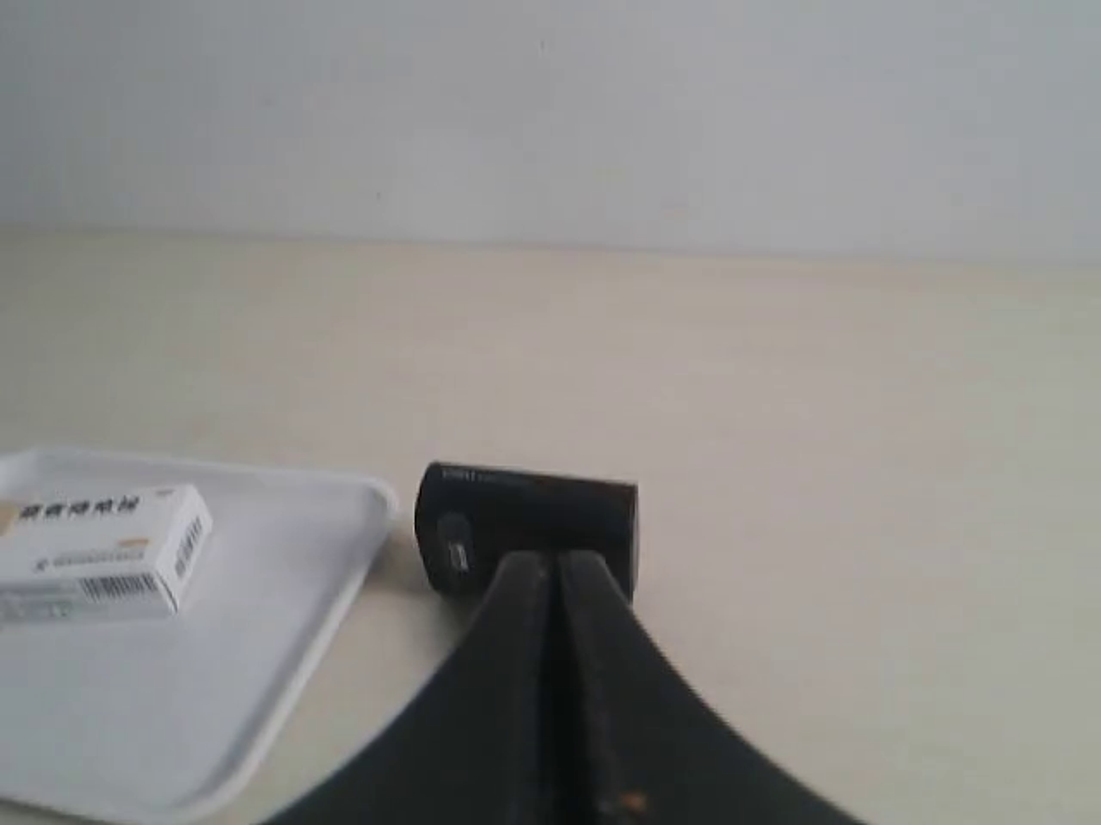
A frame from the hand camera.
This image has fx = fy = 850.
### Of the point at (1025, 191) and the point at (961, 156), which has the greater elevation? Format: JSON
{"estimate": "point at (961, 156)"}

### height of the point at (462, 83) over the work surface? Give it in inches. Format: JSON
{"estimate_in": 5.3}

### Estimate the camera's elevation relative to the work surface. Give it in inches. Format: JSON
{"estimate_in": 11.8}

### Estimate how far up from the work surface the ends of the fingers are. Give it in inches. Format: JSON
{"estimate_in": 8.1}

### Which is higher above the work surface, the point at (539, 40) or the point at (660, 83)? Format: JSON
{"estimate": "point at (539, 40)"}

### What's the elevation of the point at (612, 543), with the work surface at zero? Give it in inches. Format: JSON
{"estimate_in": 2.2}

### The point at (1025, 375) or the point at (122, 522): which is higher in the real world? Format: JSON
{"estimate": "point at (122, 522)"}

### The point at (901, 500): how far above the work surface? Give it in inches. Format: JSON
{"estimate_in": 0.0}

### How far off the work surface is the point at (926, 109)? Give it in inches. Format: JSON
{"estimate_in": 4.4}

